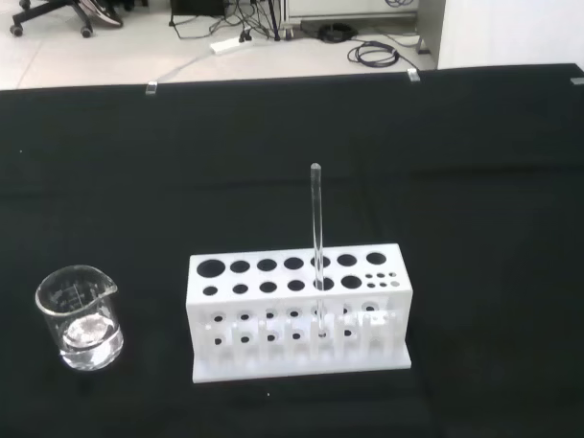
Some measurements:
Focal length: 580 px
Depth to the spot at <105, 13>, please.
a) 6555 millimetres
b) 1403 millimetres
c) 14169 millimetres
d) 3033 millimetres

d)

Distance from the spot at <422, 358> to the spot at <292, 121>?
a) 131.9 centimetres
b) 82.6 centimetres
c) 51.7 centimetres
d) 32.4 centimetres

c)

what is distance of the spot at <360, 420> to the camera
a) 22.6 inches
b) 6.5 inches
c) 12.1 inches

a)

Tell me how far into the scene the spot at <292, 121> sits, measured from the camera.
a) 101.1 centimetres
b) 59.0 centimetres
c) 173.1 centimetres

a)

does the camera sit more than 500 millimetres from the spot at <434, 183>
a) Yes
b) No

a)

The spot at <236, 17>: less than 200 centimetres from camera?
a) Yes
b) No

b)

